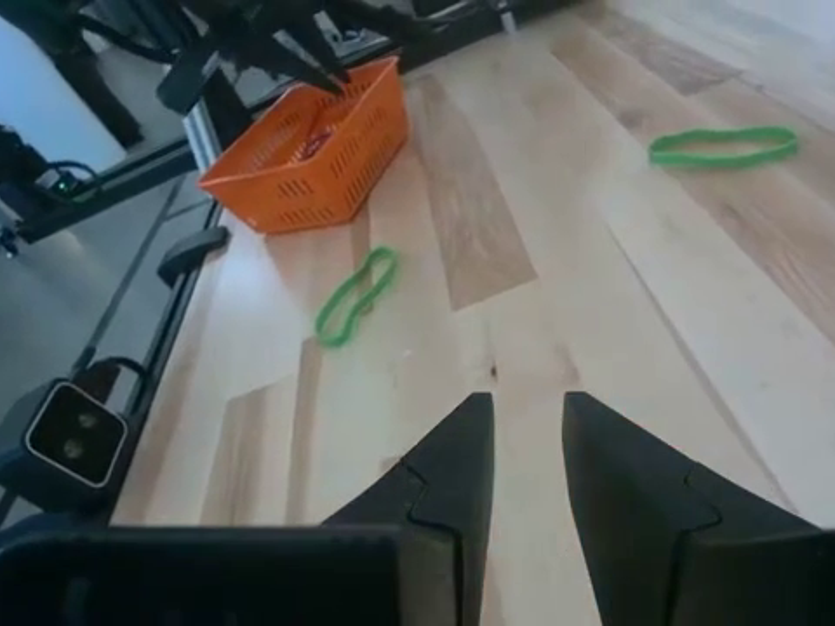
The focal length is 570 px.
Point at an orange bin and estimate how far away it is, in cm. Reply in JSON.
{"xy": [289, 185], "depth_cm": 36.9}
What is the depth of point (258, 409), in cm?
28.7
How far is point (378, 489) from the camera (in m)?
0.068
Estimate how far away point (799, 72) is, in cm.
33.1
